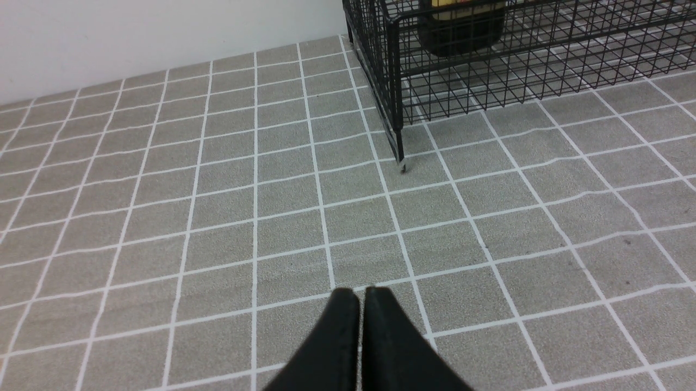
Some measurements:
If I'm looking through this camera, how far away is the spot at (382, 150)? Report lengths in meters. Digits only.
0.402
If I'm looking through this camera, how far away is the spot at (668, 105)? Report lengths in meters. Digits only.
0.394
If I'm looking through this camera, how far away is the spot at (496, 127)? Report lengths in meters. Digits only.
0.406
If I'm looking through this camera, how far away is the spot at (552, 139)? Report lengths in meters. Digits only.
0.385
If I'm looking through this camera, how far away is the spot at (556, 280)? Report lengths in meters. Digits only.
0.288
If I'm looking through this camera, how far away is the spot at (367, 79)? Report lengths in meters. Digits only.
0.486
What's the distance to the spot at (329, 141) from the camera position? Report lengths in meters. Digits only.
0.419
